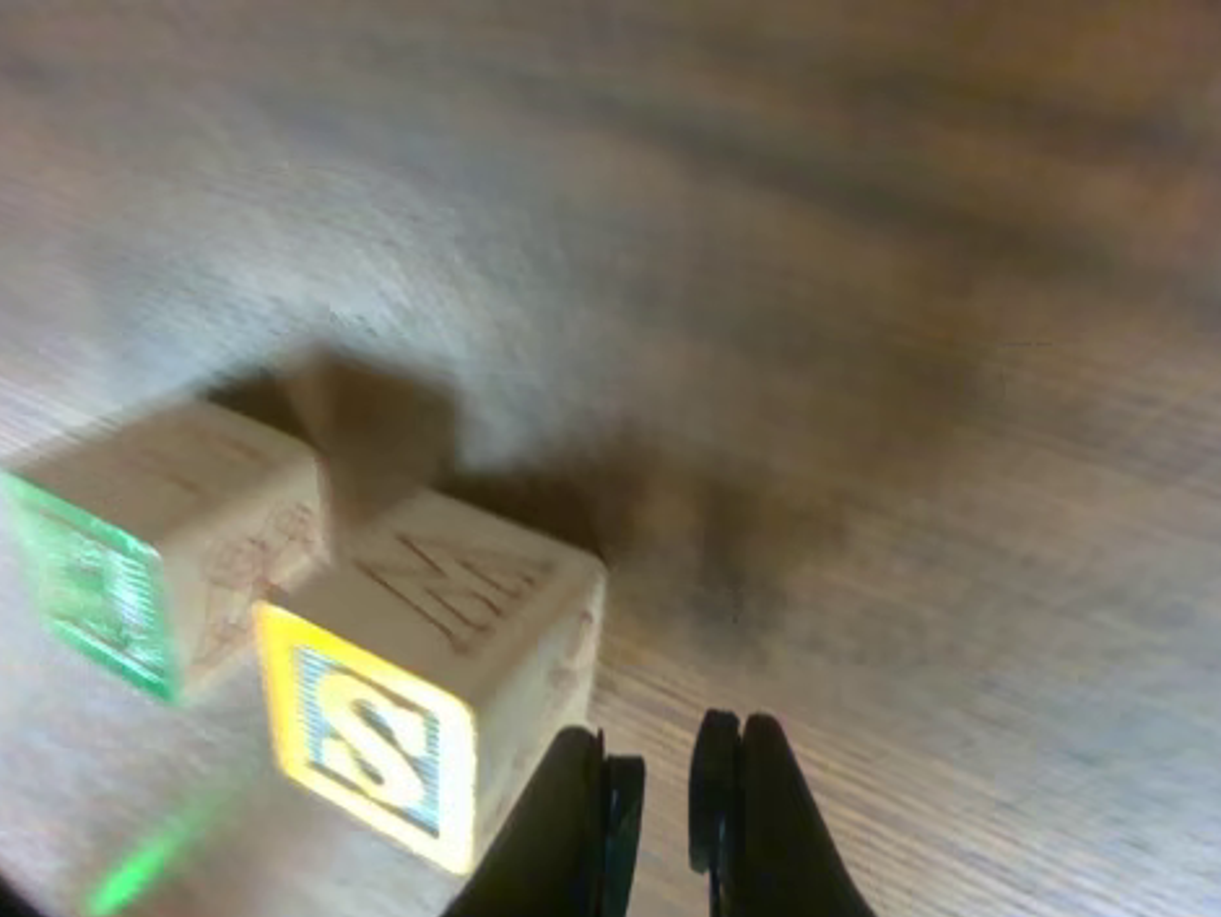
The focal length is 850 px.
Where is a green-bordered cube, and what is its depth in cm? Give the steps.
Pixel: (167, 505)
Endpoints: (37, 594), (324, 504)
Size in pixels = sqrt((324 - 37)**2 + (594 - 504)**2) = 301 px
Real size ~ 4.3 cm
Distance = focal length * real size / size in pixels = 850 * 4.3 / 301 = 12.1 cm
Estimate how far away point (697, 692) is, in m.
0.113
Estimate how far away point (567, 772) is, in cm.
7.7
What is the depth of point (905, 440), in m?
0.086
